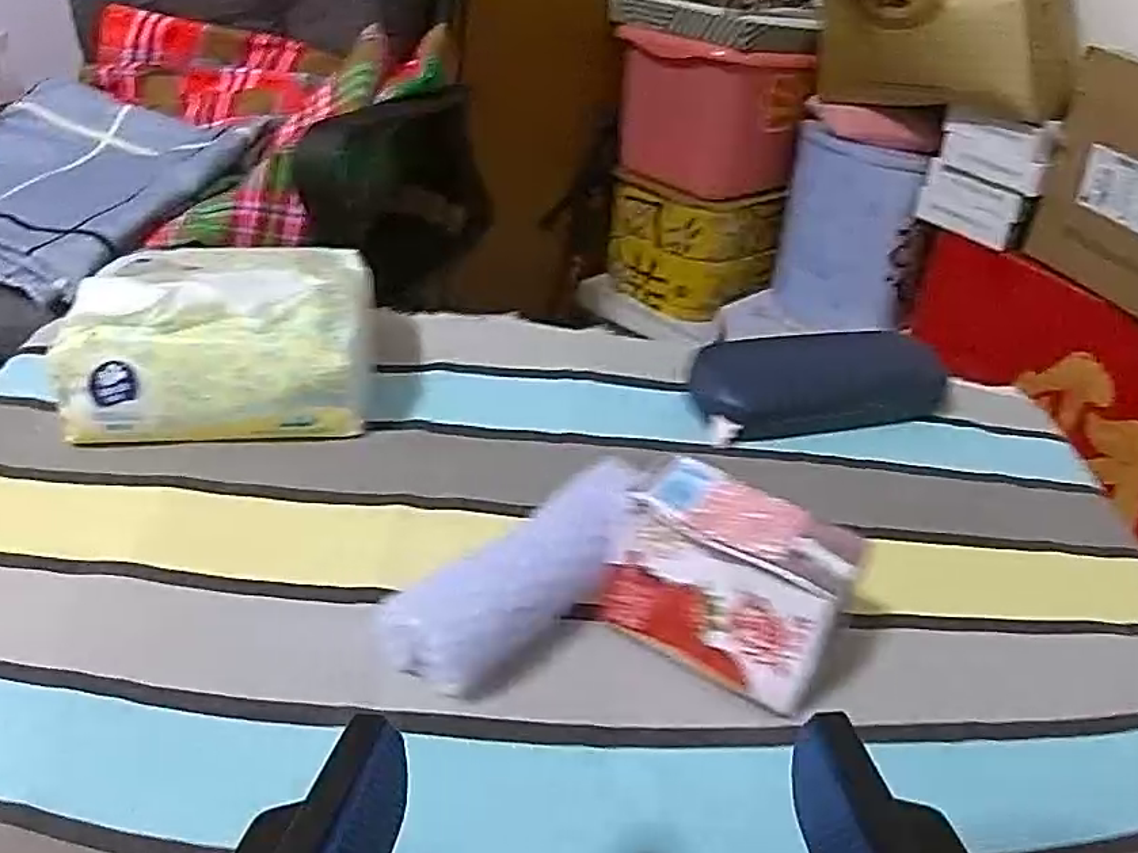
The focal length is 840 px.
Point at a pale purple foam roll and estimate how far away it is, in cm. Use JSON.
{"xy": [502, 581], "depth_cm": 24.3}
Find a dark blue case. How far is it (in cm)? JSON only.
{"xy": [814, 384], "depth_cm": 37.8}
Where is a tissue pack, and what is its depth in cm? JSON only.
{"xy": [217, 364], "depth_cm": 29.4}
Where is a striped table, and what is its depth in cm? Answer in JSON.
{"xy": [210, 784], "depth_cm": 20.0}
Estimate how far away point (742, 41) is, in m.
0.832
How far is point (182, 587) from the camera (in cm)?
25.4
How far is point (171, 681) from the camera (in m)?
0.224
